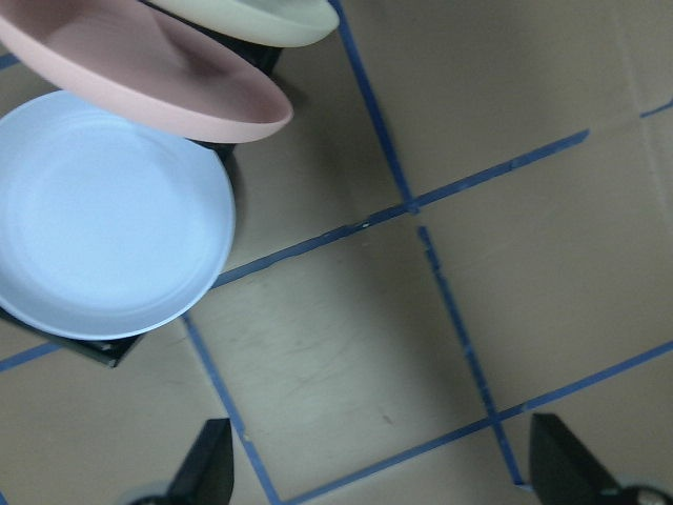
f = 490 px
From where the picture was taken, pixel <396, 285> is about 18.9 inches away.
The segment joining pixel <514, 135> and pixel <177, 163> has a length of 12.1 inches.
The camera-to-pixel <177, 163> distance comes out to 17.0 inches.
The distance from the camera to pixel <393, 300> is 19.0 inches.
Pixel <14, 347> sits 18.2 inches from the camera.
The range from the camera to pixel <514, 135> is 18.0 inches.
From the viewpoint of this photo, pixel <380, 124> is 17.6 inches away.
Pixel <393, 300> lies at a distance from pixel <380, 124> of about 6.6 inches.
